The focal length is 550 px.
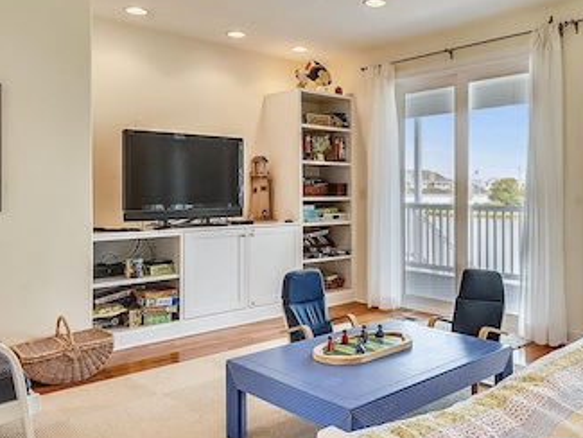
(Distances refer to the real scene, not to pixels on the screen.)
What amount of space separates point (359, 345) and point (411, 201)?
2971 millimetres

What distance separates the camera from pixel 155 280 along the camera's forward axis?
502 centimetres

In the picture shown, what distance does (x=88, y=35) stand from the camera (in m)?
4.28

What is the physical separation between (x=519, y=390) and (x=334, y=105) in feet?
15.3

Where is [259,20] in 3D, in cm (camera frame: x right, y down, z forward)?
(-26, -173, 482)

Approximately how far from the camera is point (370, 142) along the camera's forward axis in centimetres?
566

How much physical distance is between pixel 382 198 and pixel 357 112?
1.09 m

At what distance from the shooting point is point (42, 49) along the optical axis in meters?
4.10

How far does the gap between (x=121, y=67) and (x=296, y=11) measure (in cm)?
169

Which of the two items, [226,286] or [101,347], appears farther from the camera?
[226,286]

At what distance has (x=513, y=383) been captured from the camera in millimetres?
2020

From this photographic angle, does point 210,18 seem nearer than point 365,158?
Yes

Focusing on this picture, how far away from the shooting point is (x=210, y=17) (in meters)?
4.77

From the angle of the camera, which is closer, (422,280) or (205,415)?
(205,415)

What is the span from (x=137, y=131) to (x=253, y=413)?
261 cm

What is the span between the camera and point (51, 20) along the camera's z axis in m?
4.11

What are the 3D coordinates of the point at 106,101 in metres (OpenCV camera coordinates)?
(-1.58, -1.04, 5.08)

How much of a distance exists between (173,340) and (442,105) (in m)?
3.26

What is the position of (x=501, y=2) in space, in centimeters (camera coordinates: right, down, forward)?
(168, -174, 415)

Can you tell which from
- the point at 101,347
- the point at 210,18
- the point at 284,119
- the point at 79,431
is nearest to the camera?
the point at 79,431

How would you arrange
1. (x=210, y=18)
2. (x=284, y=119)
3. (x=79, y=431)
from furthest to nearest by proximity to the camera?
(x=284, y=119) > (x=210, y=18) > (x=79, y=431)

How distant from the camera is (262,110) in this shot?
239 inches

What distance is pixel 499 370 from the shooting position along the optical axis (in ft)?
9.55
